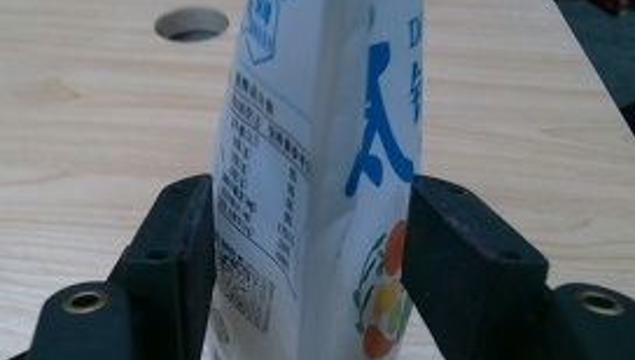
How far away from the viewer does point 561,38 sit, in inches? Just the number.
13.4
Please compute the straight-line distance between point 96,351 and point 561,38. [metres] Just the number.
0.352
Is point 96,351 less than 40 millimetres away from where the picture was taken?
No
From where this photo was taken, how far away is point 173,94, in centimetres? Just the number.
27.6
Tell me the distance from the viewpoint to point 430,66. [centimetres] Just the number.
30.9
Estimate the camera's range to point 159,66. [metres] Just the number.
0.296
